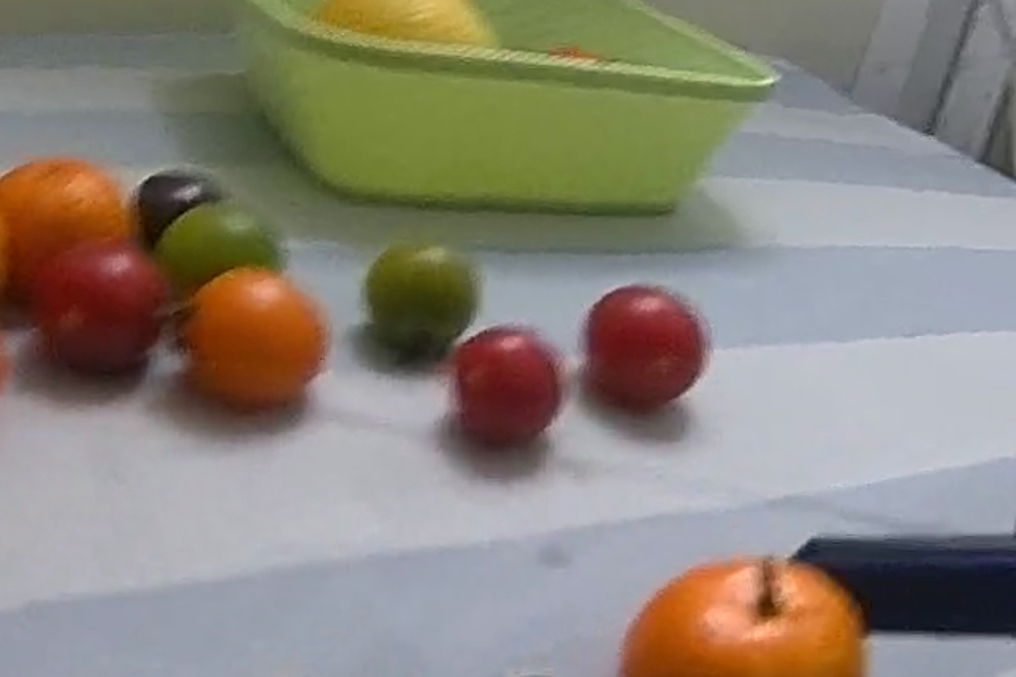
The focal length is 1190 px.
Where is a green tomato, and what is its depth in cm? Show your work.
Position in the image: (423, 295)
Edge pixels: (420, 244), (420, 360)
Apparent size = 360 - 244 = 116 px
Physical size ≈ 2.8 cm
Distance from the camera = focal length × physical size / apparent size = 1190 × 2.8 / 116 = 28.7 cm
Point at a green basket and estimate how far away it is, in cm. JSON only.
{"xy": [512, 122], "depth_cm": 34.1}
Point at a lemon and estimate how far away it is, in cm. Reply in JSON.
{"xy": [398, 2], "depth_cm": 35.8}
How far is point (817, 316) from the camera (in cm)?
35.3
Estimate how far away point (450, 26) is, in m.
0.361
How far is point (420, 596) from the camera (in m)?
0.216
